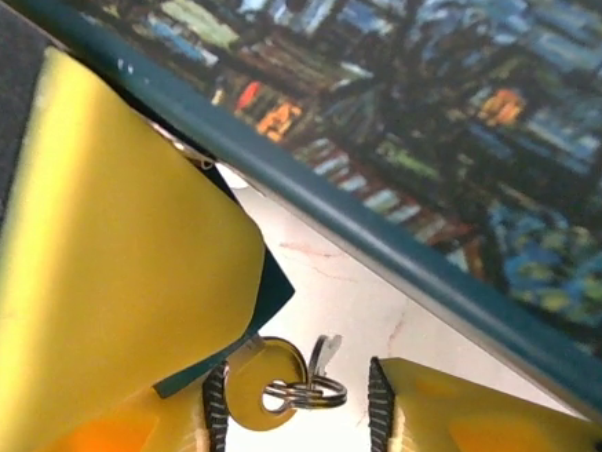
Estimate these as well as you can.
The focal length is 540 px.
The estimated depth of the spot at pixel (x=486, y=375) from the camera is 13.5 centimetres.
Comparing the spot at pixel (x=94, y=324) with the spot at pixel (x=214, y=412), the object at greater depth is the spot at pixel (x=214, y=412).
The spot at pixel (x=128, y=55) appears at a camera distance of 5.0 centimetres.
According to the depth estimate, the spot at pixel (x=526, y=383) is 13.4 centimetres from the camera.
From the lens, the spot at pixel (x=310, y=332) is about 13.9 centimetres away.
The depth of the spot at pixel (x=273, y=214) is 14.1 centimetres.
